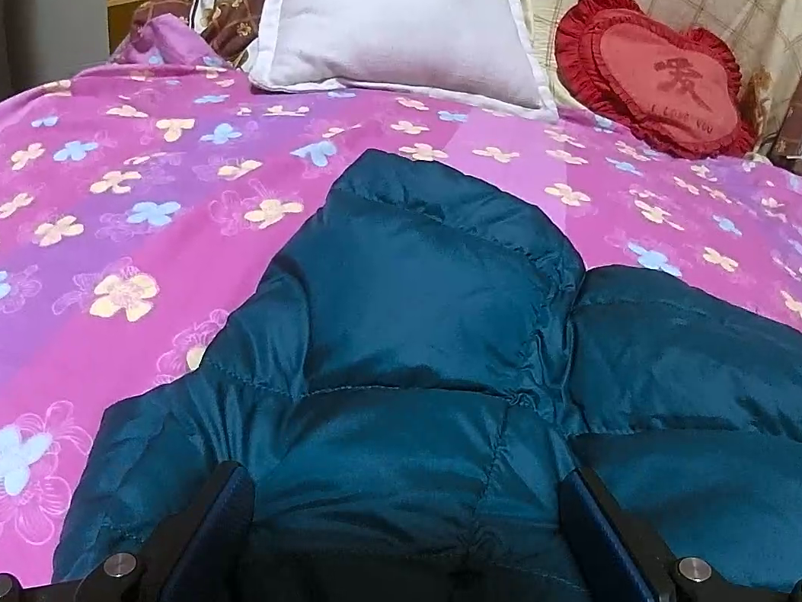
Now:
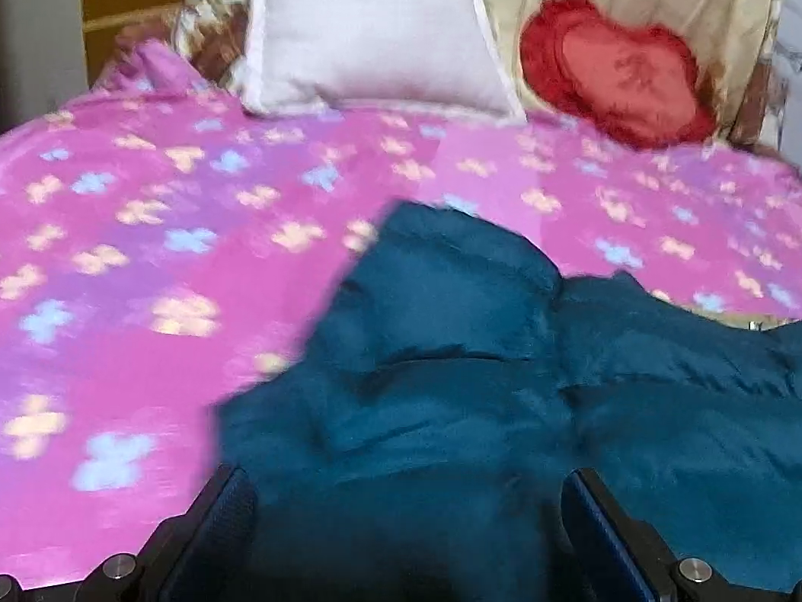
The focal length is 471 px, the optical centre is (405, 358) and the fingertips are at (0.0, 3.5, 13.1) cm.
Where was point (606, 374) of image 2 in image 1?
[638, 415]
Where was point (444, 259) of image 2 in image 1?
[427, 235]
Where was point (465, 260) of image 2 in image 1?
[457, 238]
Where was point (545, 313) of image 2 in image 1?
[560, 322]
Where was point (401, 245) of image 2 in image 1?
[365, 213]
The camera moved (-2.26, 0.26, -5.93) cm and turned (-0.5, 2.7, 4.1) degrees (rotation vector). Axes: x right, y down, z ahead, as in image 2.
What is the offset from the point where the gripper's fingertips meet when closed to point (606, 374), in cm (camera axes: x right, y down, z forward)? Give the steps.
Same point in image 1: (638, 415)
Lens distortion: noticeable, but triangulation still works here
Corrected for the turn = (638, 415) rotated by (0.5, -2.7, -4.1) degrees = (614, 394)
Disparity in y = 394 - 374 = 20 px
Pixels from centre = 394 - 358 = 36 px
Depth = (focal length · move down - pixels from centre · move ahead) / disparity = (471 · 0.26 - 36 · (-5.93)) / 20 = (122.46 - (-213.48)) / 20 = 335.94 / 20 = 16.8 cm
Right of the camera ≈ 7.7 cm
Down from the camera ≈ 0.6 cm
Offset = (right, down, depth) - fingertips = (7.7, 0.6, 16.8) - (0.0, 3.5, 13.1) = (7.7, -2.9, 3.7) cm
Would closing now pinch that exact spot? no
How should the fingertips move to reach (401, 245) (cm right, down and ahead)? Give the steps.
Same point in image 1: (365, 213)
Lens distortion: small
Corrected for the turn = (365, 213) rotated by (0.5, -2.7, -4.1) degrees = (332, 212)
Disparity in x = 332 - 401 = -69 px
Pixels from centre = 332 - 405 = -73 px
Depth = (focal length · move right - pixels from centre · move ahead) / disparity = (471 · (-2.26) - (-73) · (-5.93)) / (-69) = (-1064.46 - 432.89) / (-69) = -1497.35 / (-69) = 21.7 cm
Right of the camera = (x - centre x) · depth / focal length = (401 - 405) · 21.7 / 471 = -0.2 cm
Down from the camera = (y - centre y) · depth / focal length = (245 - 358) · 21.7 / 471 = -5.2 cm
Offset = (right, down, depth) - fingertips = (-0.2, -5.2, 21.7) - (0.0, 3.5, 13.1) = (-0.2, -8.7, 8.6) cm
Would closing now pinch that exact spot? no
